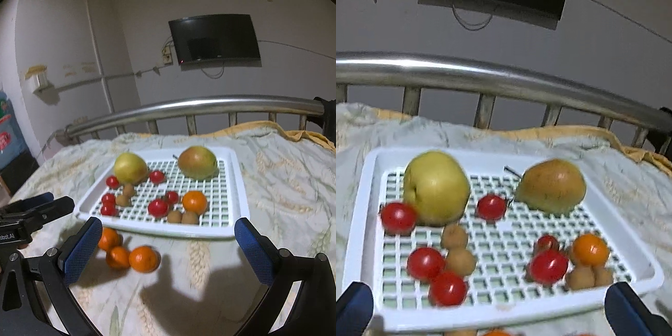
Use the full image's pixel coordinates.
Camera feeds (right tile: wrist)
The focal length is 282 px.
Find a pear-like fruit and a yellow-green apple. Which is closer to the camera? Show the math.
Pear-like fruit: pixel (554, 187), depth ≈ 32.0 cm
Yellow-green apple: pixel (436, 186), depth ≈ 25.3 cm
Depths: 25.3 < 32.0
Closer: yellow-green apple
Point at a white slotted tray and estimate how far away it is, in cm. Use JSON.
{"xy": [365, 254], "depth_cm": 21.6}
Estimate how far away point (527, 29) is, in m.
1.321
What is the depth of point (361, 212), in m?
0.242
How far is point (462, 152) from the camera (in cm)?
38.4
